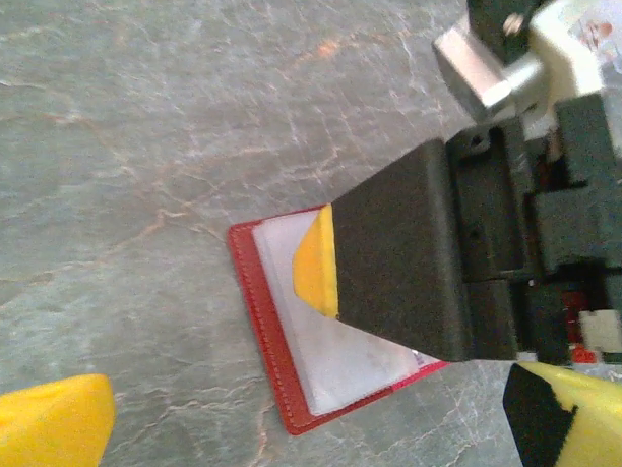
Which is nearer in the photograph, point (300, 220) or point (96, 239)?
point (96, 239)

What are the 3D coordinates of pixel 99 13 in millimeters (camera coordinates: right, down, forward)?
(-117, -121, 217)

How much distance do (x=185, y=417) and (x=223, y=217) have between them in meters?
0.10

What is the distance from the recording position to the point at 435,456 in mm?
205

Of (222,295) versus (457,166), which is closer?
(457,166)

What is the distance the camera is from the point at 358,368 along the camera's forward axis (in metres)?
0.20

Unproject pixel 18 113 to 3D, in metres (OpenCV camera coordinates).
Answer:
(-0.141, -0.058, 0.189)

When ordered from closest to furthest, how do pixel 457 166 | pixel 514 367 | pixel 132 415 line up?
pixel 514 367 < pixel 457 166 < pixel 132 415

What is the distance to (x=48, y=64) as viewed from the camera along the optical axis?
0.20 m

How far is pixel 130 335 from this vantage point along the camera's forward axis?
177 millimetres

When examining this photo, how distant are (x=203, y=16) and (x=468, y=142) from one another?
0.20 meters

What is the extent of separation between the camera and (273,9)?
0.838 ft

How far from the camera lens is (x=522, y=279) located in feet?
0.34

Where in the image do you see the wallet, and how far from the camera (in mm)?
(340, 360), 194 mm

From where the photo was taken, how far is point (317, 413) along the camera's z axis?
0.18 m

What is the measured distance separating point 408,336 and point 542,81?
0.10m

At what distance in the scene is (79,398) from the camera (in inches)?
3.17

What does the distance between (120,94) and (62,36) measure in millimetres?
43
